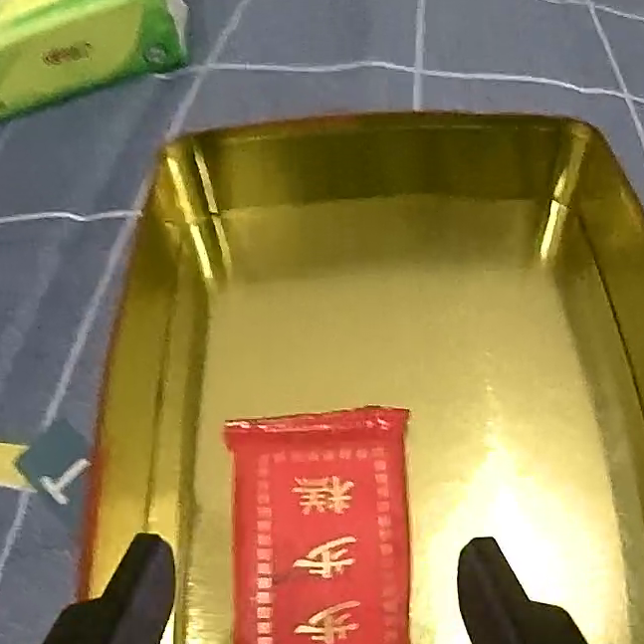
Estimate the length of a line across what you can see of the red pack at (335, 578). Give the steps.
Physical size ≈ 5.2 cm
Endpoints: (234, 581), (409, 577)
Size in pixels = sqrt((409 - 234)^2 + (581 - 577)^2) = 175 px
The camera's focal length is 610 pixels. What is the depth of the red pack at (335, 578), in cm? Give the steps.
Depth = focal length * physical size / size in pixels = 610 * 5.2 / 175 = 18.1 cm
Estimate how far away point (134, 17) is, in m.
0.302
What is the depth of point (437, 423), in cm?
20.9
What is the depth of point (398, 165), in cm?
24.3
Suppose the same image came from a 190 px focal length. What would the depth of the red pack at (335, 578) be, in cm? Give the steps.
Depth = focal length * physical size / size in pixels = 190 * 5.2 / 175 = 5.6 cm
